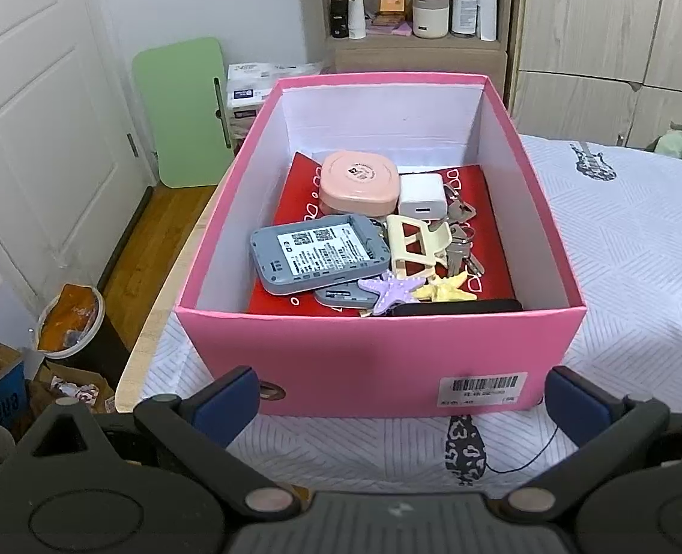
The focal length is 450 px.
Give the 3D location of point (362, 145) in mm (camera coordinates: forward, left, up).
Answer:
(456, -21, 137)

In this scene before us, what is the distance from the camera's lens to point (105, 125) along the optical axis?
1.37 metres

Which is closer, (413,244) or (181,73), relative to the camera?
(413,244)

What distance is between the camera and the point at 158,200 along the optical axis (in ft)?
5.56

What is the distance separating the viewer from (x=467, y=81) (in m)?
0.40

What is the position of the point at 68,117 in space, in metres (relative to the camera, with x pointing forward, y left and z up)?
(1.167, 0.877, 0.487)

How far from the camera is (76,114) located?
1208 millimetres

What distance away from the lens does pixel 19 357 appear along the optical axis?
2.844 ft

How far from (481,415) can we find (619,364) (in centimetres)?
11.9

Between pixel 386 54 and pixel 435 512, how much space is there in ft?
3.83

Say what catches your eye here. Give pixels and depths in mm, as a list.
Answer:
- purple starfish [388,295]: 321 mm
- white charger block [422,195]: 401 mm
- pink rounded case [359,182]: 405 mm
- yellow starfish [445,289]: 331 mm
- pink box [382,352]: 225 mm
- printed label [319,254]: 334 mm

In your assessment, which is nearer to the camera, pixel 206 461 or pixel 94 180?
pixel 206 461

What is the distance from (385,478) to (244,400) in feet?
0.55

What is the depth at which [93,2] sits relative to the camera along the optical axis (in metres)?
1.16

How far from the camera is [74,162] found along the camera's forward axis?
1233mm

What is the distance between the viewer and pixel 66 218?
3.969 ft

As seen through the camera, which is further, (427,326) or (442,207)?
(442,207)

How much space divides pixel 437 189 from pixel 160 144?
1.51 meters
